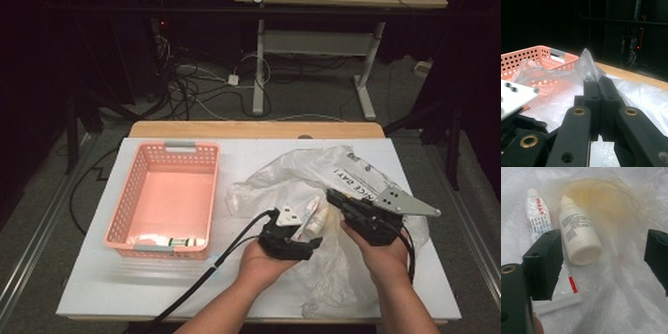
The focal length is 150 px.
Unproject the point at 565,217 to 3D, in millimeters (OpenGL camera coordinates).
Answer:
(-17, 31, -145)

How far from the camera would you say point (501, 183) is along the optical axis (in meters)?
0.189

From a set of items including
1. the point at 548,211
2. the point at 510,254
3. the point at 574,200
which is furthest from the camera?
the point at 574,200

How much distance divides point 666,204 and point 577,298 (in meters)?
0.176

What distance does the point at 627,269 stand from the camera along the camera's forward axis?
13.9cm

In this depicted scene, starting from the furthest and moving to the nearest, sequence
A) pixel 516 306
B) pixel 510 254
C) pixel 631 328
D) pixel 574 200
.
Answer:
pixel 574 200 → pixel 510 254 → pixel 631 328 → pixel 516 306

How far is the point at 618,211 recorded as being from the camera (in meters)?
0.180

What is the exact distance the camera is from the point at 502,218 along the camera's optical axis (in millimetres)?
160

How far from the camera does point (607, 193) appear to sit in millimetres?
196

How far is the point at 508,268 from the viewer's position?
76mm

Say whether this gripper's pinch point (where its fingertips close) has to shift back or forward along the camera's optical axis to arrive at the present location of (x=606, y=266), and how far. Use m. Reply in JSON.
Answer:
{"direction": "forward", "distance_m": 0.032}

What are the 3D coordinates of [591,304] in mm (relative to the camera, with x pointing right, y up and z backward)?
(6, -43, -120)

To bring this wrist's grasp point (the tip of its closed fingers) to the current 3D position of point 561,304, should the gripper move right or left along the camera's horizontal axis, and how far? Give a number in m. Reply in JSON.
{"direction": "left", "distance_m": 0.030}

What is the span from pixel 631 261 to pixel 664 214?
0.308 ft

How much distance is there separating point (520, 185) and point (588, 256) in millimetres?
134

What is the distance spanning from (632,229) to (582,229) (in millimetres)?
66

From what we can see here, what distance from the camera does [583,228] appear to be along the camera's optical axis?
0.435ft

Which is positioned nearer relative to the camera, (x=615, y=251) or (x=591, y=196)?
(x=615, y=251)

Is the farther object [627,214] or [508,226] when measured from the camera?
[627,214]

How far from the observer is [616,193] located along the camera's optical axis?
196mm

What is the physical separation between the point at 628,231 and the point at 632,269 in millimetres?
47

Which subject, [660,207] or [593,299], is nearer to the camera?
[593,299]

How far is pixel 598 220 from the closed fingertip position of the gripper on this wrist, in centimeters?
6.8

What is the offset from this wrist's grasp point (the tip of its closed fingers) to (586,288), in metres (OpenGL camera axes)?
(-0.011, -0.036, -0.019)

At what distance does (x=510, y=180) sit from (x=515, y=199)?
0.036 metres

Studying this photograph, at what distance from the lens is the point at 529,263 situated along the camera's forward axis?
75 millimetres

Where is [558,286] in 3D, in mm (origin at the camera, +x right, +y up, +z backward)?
(-21, -29, -123)
